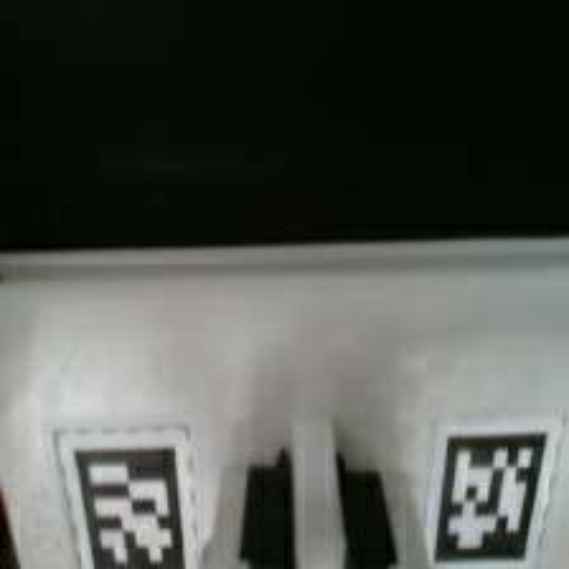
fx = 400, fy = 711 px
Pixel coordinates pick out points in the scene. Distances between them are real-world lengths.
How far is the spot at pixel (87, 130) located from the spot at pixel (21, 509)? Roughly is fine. About 4 centimetres, straight-line.
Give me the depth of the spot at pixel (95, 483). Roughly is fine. I'd say 8 centimetres.
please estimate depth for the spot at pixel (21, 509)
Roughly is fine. The camera is 8 centimetres from the spot at pixel (21, 509).
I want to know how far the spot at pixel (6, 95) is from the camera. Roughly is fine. 8 centimetres, roughly.
